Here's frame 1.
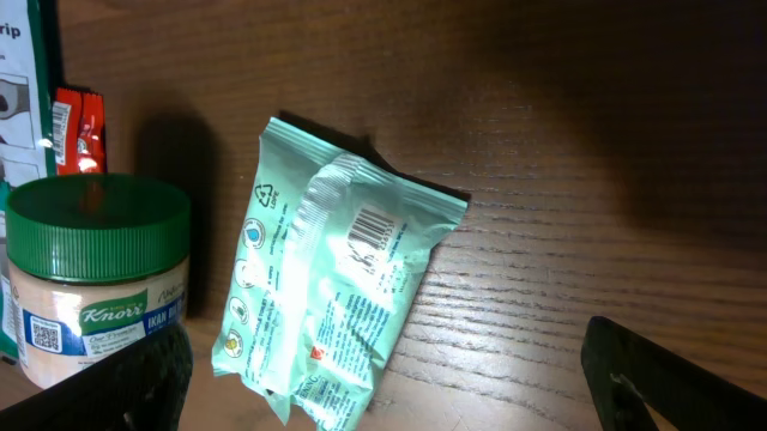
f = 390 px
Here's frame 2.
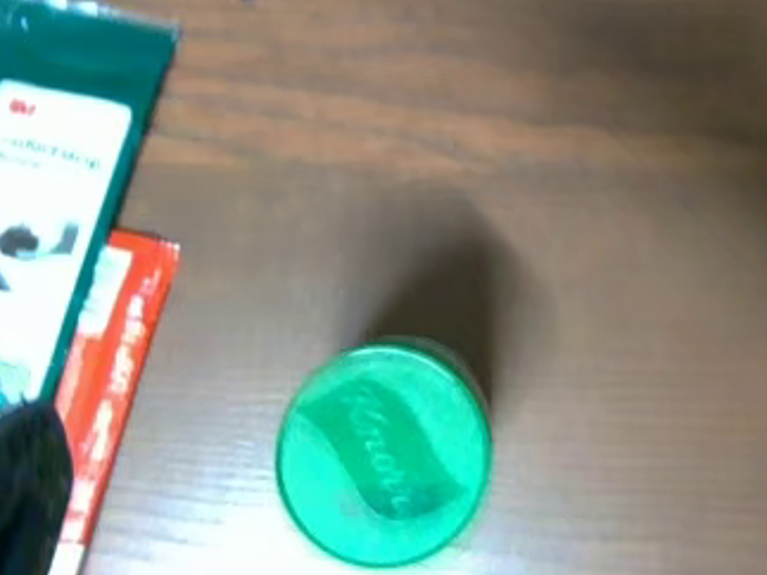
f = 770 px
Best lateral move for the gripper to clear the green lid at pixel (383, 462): right.
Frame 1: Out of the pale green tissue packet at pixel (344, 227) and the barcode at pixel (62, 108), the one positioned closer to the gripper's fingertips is the pale green tissue packet.
